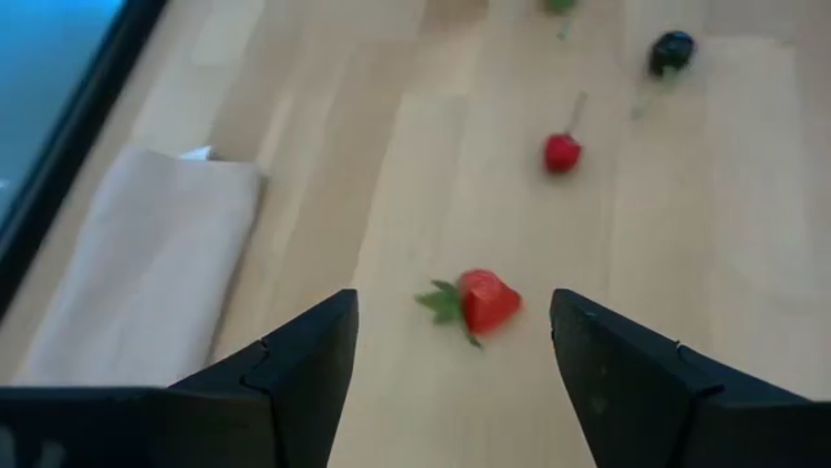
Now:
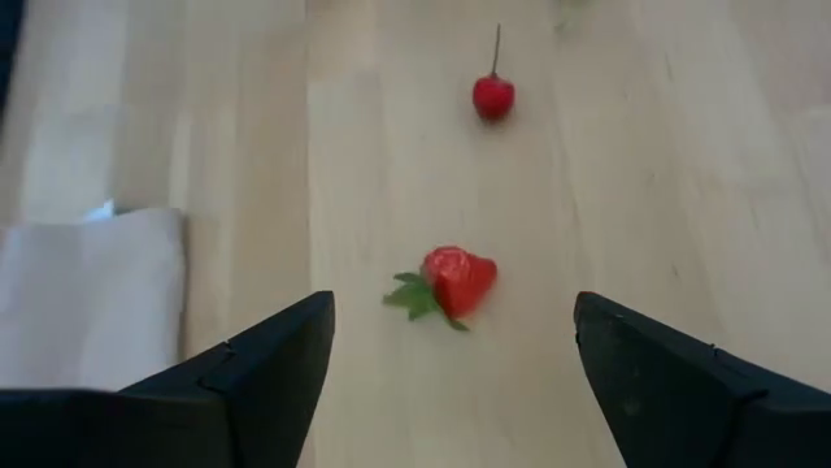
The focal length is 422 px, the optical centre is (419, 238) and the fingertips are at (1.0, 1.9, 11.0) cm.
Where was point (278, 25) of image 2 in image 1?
[392, 38]
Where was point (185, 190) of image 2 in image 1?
[271, 155]
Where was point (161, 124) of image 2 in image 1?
[268, 93]
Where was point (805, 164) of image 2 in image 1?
out of view
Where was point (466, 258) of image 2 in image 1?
[498, 284]
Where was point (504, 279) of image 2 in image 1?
[526, 313]
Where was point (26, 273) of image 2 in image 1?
[127, 188]
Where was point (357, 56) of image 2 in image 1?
[453, 83]
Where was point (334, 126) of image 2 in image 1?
[414, 139]
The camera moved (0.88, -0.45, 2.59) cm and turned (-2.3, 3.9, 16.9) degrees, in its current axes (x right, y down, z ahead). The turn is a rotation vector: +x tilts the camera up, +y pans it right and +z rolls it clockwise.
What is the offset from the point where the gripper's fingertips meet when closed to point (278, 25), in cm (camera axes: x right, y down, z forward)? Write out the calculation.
Match in image 1: (392, 38)
Lens distortion: small, but the shift is too small to rely on once the turn is undone
Depth by eye ≈ 28.1 cm
Right of the camera ≈ -9.5 cm
Down from the camera ≈ -14.3 cm
From the fingertips = (right, down, depth) − fingertips = (-9.5, -14.3, 28.1) − (1.0, 1.9, 11.0) = (-10.5, -16.2, 17.1) cm
Would closing now pinch that exact spot? no
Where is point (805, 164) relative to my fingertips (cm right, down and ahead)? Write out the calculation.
Match in image 1: out of view, so can't triangulate
Depth by eye ≈ 19.4 cm
Right of the camera ≈ 18.0 cm
Down from the camera ≈ -3.4 cm
From the fingertips = (right, down, depth) − fingertips = (18.0, -3.4, 19.4) − (1.0, 1.9, 11.0) = (17.0, -5.3, 8.4) cm
Would closing now pinch that exact spot? no
